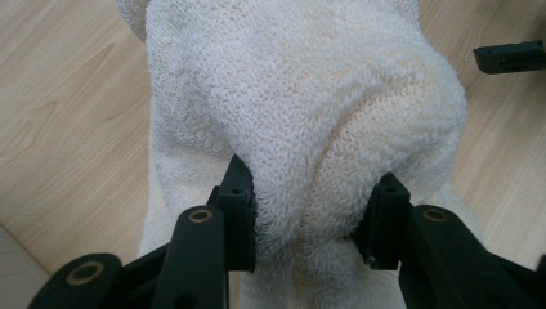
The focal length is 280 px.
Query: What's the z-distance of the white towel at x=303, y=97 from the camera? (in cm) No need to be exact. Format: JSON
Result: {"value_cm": 7}
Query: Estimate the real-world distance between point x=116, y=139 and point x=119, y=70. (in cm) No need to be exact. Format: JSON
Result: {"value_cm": 7}
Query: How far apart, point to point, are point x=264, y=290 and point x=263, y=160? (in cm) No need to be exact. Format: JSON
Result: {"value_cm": 4}
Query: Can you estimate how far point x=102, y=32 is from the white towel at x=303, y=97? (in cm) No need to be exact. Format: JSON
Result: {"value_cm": 27}
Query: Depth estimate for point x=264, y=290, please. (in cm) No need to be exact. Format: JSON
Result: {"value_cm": 9}
